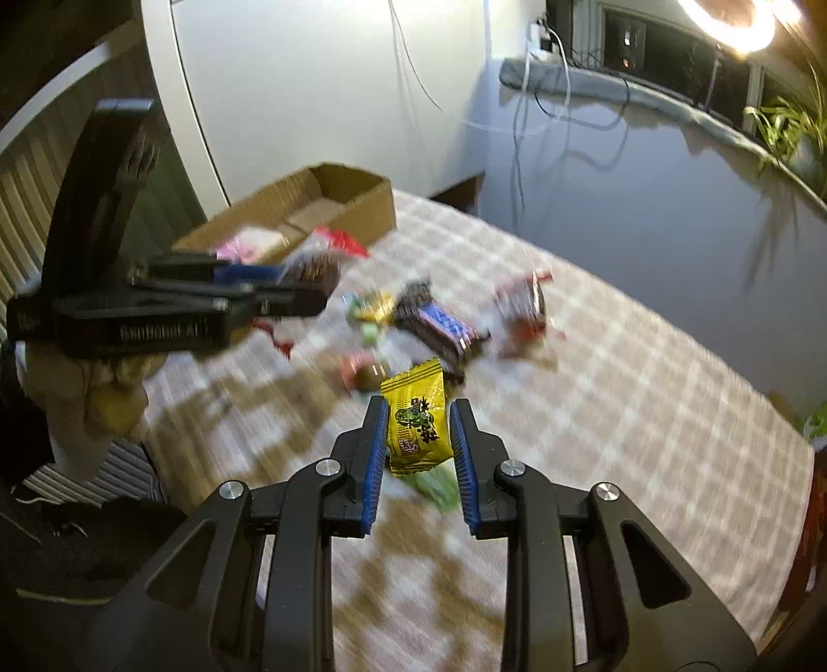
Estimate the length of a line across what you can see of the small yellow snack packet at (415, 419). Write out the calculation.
Physical size ≈ 4.1 cm
Edges: (409, 369), (422, 470)
Size in pixels = √((422 − 409)² + (470 − 369)²) = 102 px
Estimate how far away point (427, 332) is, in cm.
25.8
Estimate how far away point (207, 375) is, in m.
0.254
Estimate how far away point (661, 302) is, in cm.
58.0
